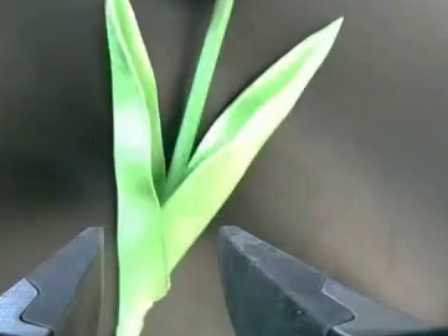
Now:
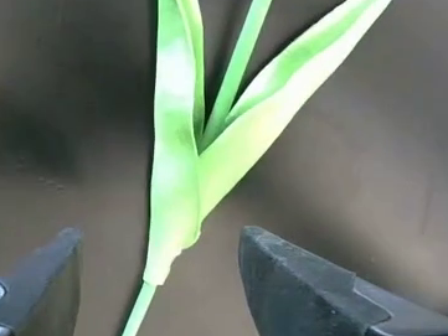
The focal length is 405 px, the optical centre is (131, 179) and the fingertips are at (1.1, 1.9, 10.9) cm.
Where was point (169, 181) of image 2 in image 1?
[134, 234]
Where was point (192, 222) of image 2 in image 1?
[161, 273]
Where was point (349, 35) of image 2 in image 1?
[294, 84]
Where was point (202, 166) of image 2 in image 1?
[166, 218]
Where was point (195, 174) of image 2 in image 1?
[159, 225]
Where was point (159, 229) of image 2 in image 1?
[129, 283]
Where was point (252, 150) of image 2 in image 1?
[213, 199]
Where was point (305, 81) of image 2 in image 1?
[258, 129]
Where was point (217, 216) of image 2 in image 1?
[186, 266]
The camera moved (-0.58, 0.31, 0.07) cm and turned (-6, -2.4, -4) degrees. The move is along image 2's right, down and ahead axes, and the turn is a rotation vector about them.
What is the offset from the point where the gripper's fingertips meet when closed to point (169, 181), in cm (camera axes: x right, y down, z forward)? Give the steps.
Match in image 1: (134, 234)
Lens distortion: small
Without the rotation = (134, 234) rotated by (6, 2.4, 4) degrees = (149, 192)
Disparity in x = 149 - 169 = -20 px
Pixels from centre = 149 - 131 = 18 px
Depth = (focal length * move right - pixels from centre * move ahead) / disparity = (405 * (-0.58) - 18 * 0.07) / (-20) = (-234.9 - 1.26) / (-20) = -236.16 / (-20) = 11.8 cm
Right of the camera = (x - centre x) * depth / focal length = (169 - 131) * 11.8 / 405 = 1.1 cm
Down from the camera = (y - centre y) * depth / focal length = (181 - 179) * 11.8 / 405 = 0.1 cm
From the fingertips = (right, down, depth) - fingertips = (1.1, 0.1, 11.8) - (1.1, 1.9, 10.9) = (0.0, -1.8, 0.9) cm
Is that point where the fingertips would close? maybe
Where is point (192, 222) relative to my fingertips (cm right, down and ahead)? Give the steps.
Match in image 1: (161, 273)
Lens distortion: small
Without the rotation = (161, 273) rotated by (6, 2.4, 4) degrees = (172, 232)
Disparity in x = 172 - 192 = -20 px
Pixels from centre = 172 - 131 = 41 px
Depth = (focal length * move right - pixels from centre * move ahead) / disparity = (405 * (-0.58) - 41 * 0.07) / (-20) = (-234.9 - 2.87) / (-20) = -237.77 / (-20) = 11.9 cm
Right of the camera = (x - centre x) * depth / focal length = (192 - 131) * 11.9 / 405 = 1.8 cm
Down from the camera = (y - centre y) * depth / focal length = (222 - 179) * 11.9 / 405 = 1.3 cm
From the fingertips = (right, down, depth) - fingertips = (1.8, 1.3, 11.9) - (1.1, 1.9, 10.9) = (0.7, -0.6, 1.0) cm
Is that point where the fingertips would close? maybe
